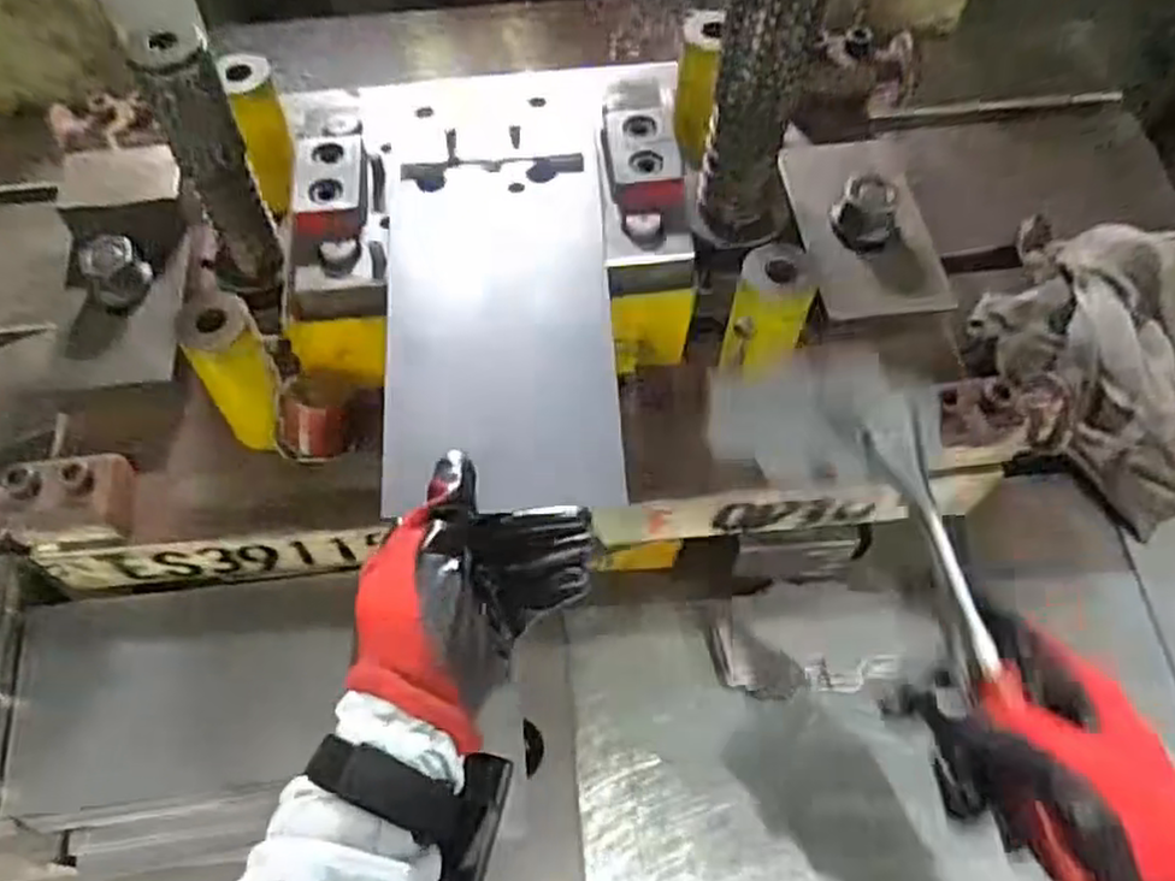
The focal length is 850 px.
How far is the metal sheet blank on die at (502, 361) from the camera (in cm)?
45.5
